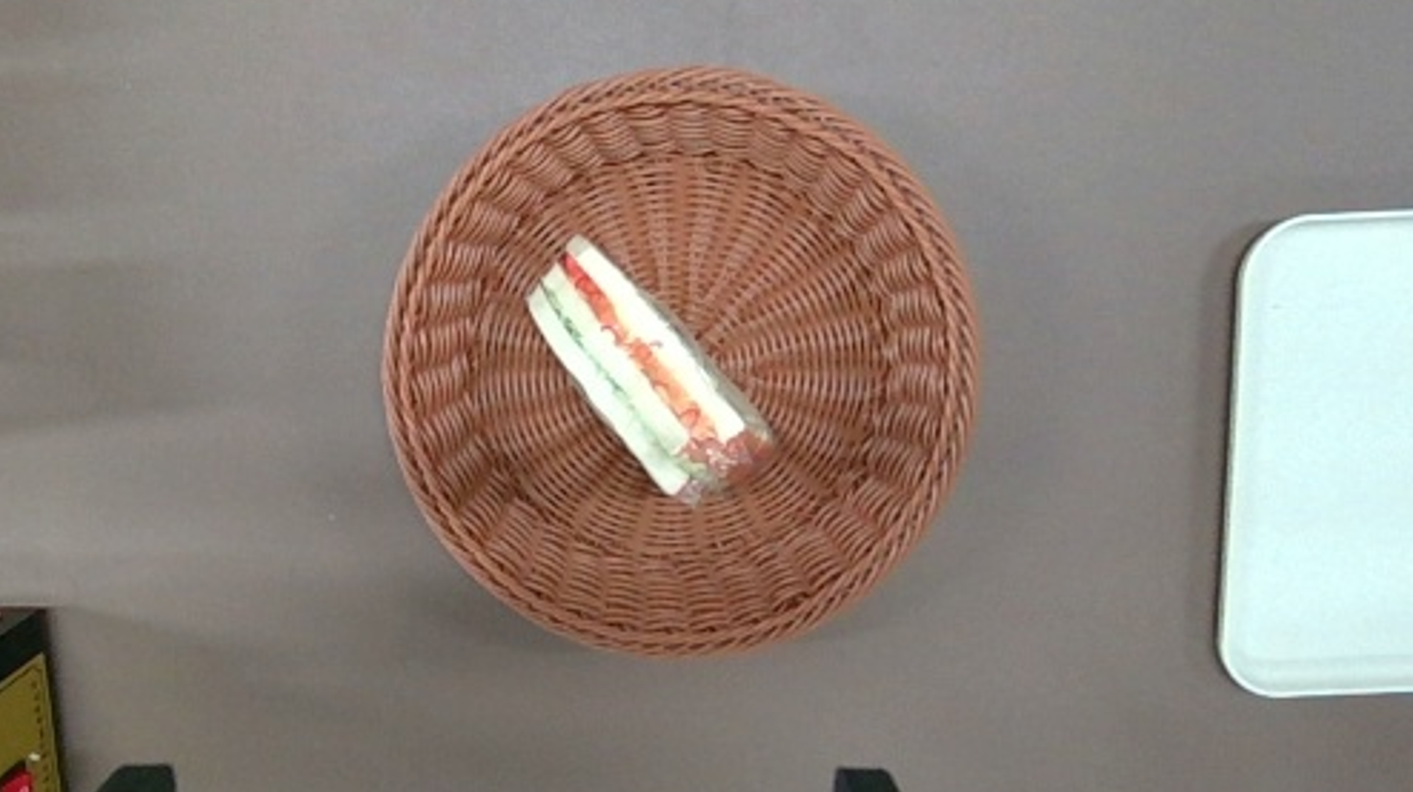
Question: Where in the image can you see the round reddish-brown woven wicker basket? Answer "unknown" if you can't see it.
Answer: (530, 498)

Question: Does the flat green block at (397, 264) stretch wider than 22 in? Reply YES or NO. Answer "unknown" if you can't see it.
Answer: unknown

